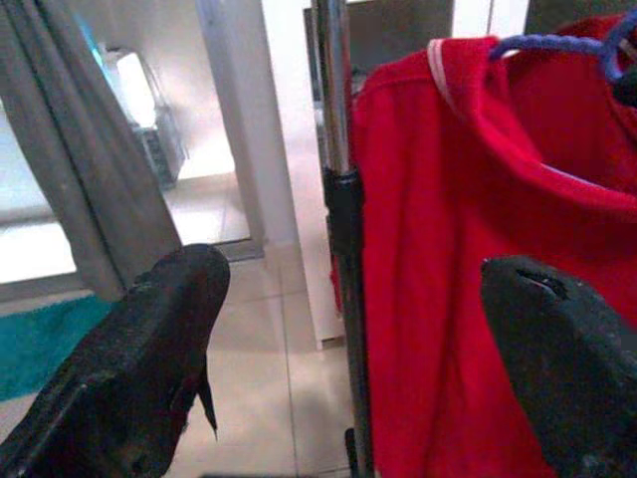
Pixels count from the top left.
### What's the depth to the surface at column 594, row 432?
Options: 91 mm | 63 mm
63 mm

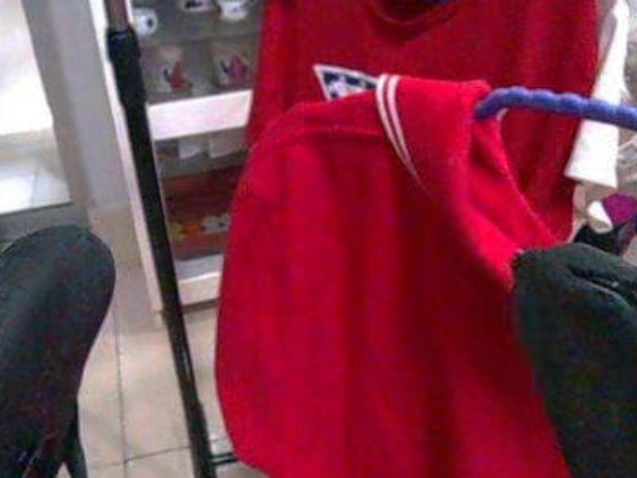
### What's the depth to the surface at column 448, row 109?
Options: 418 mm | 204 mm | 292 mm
292 mm

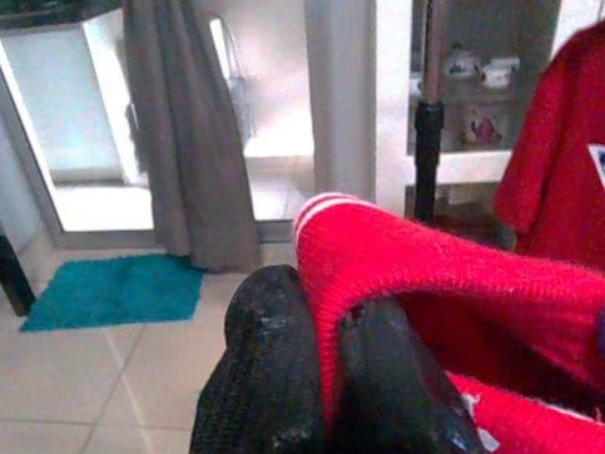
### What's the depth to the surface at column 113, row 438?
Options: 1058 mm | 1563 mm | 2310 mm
1058 mm

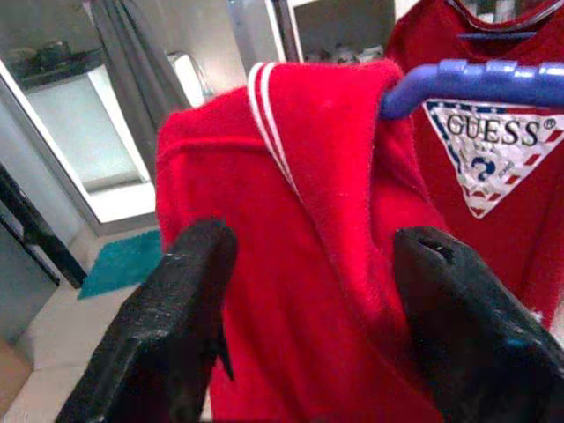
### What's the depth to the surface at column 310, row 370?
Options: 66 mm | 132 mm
132 mm

